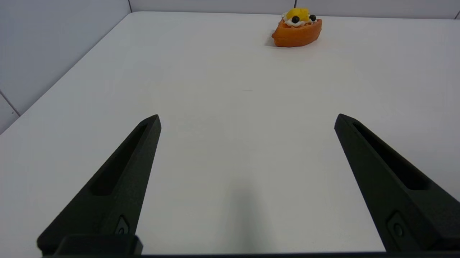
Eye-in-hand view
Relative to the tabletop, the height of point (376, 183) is 4 inches.
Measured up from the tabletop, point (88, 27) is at 1 inch.
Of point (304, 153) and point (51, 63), point (51, 63) is higher.
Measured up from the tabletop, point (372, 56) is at 0 inches.
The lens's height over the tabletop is 7 inches.
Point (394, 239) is 4 inches above the tabletop.
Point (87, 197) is 5 inches above the tabletop.
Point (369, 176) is 4 inches above the tabletop.
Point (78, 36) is 1 inch above the tabletop.
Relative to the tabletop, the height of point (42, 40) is 2 inches.
